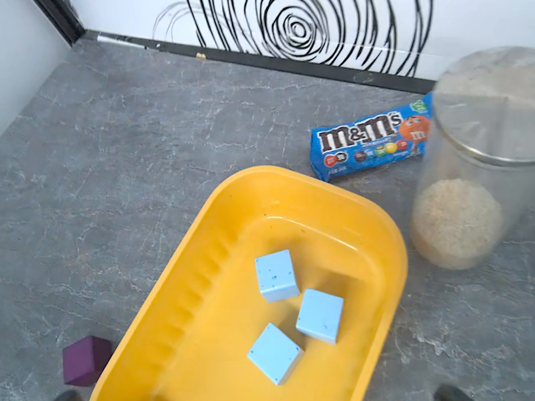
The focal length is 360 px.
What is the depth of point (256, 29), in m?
0.473
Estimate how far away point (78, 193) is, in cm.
43.9
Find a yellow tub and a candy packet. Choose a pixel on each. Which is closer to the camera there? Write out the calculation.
Yellow tub: pixel (390, 304), depth ≈ 22.9 cm
Candy packet: pixel (368, 145), depth ≈ 35.1 cm
Comparison: 22.9 < 35.1
Closer to the camera: yellow tub
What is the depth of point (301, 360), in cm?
28.6
